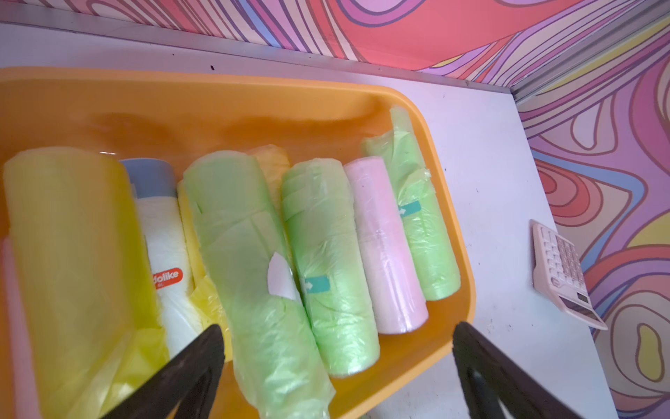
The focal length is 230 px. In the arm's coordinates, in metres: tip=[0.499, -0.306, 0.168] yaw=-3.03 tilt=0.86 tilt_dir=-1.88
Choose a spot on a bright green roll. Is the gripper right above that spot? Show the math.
Bright green roll: at (396, 146)
Going straight down, the gripper lands at: (299, 320)
Offset right in the image ≈ 0.086 m
Offset up in the image ≈ 0.131 m
Image right, in the arm's axes = (cos(yaw), sin(yaw)) = (cos(-3.03), sin(-3.03)) = (-0.994, -0.111)
Image up, in the arm's axes = (-sin(yaw), cos(yaw)) = (0.111, -0.994)
Move = offset right × image right + offset up × image up = 0.086 × (-0.994, -0.111) + 0.131 × (0.111, -0.994) = (-0.071, -0.140) m
New position = tip + move = (0.499, -0.306) + (-0.071, -0.140) = (0.428, -0.446) m
Length of the move = √((-0.071)² + (-0.140)²) = 0.157 m
Lined up (within 0.02 m)? 0.157 ≥ 0.02, so no
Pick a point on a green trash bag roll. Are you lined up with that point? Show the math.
Green trash bag roll: at (277, 365)
Going straight down, the gripper lands at: (299, 320)
Offset right in the image ≈ -0.011 m
Offset up in the image ≈ -0.020 m
Image right, in the arm's axes = (cos(yaw), sin(yaw)) = (cos(-3.03), sin(-3.03)) = (-0.994, -0.111)
Image up, in the arm's axes = (-sin(yaw), cos(yaw)) = (0.111, -0.994)
Move = offset right × image right + offset up × image up = -0.011 × (-0.994, -0.111) + (-0.020) × (0.111, -0.994) = (0.009, 0.021) m
New position = tip + move = (0.499, -0.306) + (0.009, 0.021) = (0.508, -0.285) m
Length of the move = √(0.009² + 0.021²) = 0.023 m
Lined up (within 0.02 m)? 0.023 ≥ 0.02, so no
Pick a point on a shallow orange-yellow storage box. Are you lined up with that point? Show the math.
Shallow orange-yellow storage box: at (170, 117)
Going straight down, the gripper lands at: (299, 320)
Offset right in the image ≈ -0.095 m
Offset up in the image ≈ 0.139 m
Image right, in the arm's axes = (cos(yaw), sin(yaw)) = (cos(-3.03), sin(-3.03)) = (-0.994, -0.111)
Image up, in the arm's axes = (-sin(yaw), cos(yaw)) = (0.111, -0.994)
Move = offset right × image right + offset up × image up = -0.095 × (-0.994, -0.111) + 0.139 × (0.111, -0.994) = (0.110, -0.128) m
New position = tip + move = (0.499, -0.306) + (0.110, -0.128) = (0.609, -0.434) m
Length of the move = √(0.110² + (-0.128)²) = 0.169 m
Lined up (within 0.02 m)? 0.169 ≥ 0.02, so no
